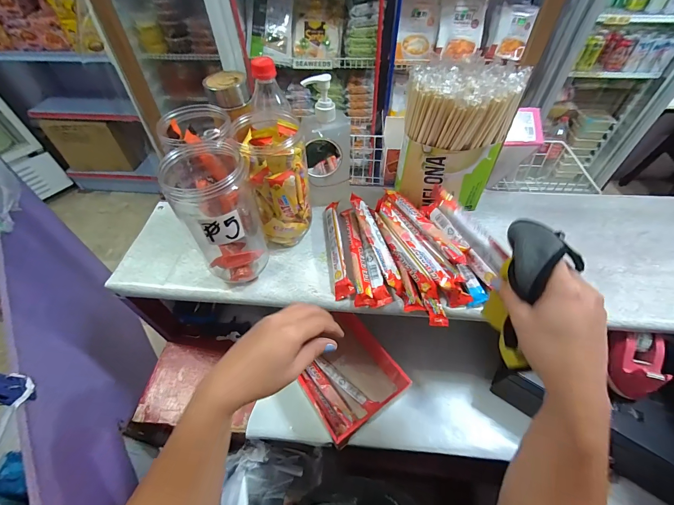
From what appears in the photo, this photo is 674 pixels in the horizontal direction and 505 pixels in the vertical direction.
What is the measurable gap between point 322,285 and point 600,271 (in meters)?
0.417

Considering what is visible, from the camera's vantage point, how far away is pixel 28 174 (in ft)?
6.096

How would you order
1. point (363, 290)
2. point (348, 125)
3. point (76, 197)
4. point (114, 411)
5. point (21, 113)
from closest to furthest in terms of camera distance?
point (363, 290), point (348, 125), point (114, 411), point (21, 113), point (76, 197)

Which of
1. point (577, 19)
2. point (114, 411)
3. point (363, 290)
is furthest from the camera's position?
point (577, 19)

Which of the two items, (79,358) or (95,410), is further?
(79,358)

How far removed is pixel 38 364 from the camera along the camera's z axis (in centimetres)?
42.2

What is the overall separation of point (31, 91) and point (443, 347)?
8.120 feet

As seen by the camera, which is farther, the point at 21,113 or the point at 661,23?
the point at 21,113

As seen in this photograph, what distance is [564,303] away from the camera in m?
0.253

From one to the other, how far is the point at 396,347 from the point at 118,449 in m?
0.492

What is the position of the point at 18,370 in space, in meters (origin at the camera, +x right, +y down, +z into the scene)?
(-0.401, 0.149, 0.386)

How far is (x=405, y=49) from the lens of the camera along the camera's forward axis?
1327 millimetres

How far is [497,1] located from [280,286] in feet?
4.631

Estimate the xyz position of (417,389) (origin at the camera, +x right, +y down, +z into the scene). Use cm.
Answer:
(14.2, 24.2, 54.1)

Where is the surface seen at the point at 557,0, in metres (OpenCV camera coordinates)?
(0.814, -0.931, 1.132)

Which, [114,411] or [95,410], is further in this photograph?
[114,411]

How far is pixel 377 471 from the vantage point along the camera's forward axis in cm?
71.5

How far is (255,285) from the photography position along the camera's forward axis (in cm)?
45.9

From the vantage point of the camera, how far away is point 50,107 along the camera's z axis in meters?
1.824

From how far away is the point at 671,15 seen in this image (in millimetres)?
1119

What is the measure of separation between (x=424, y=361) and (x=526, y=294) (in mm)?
360

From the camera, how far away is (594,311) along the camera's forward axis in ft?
0.824

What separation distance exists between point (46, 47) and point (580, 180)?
274.8cm
